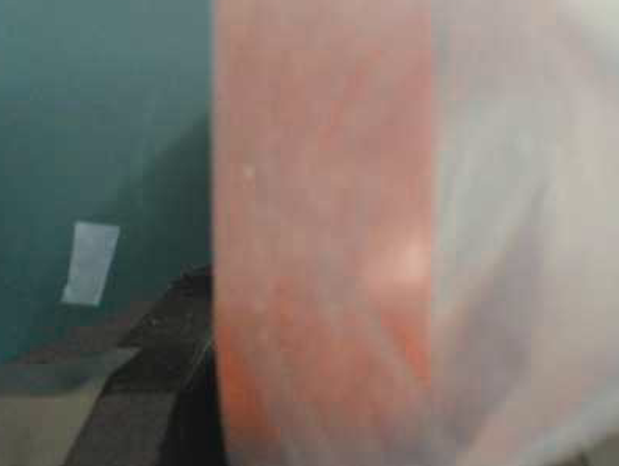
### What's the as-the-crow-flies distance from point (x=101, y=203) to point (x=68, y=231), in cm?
1

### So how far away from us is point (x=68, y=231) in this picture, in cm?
21

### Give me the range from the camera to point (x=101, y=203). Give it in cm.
21

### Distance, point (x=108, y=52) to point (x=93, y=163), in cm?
3

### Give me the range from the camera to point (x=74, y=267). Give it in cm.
20

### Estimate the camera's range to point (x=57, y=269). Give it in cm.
20

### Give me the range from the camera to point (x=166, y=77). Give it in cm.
22

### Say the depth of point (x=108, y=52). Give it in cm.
22

